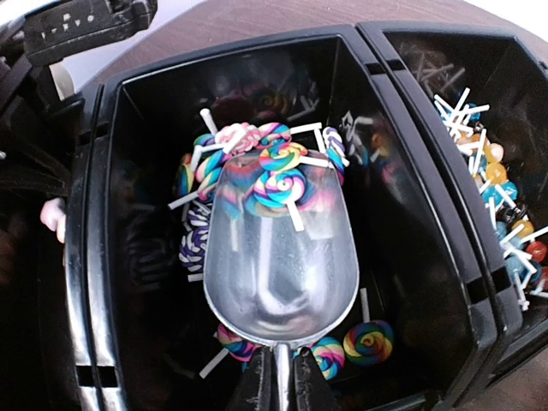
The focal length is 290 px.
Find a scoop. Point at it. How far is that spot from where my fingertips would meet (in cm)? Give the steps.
Where the fingertips would meet: at (283, 359), depth ≈ 9.2 cm
Scoop: at (280, 286), depth ≈ 11.4 cm
Ahead = object depth − fingertip depth = 11.4 − 9.2 = 2.2 cm
Right of the fingertips ≈ -0.1 cm
Down from the fingertips ≈ -2.1 cm
Total distance = √(ahead² + right² + down²) = √(2.2² + (-0.1)² + (-2.1)²) = 3.0 cm
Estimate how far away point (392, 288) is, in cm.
13.0
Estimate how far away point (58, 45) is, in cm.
6.9
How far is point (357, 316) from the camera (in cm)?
14.5
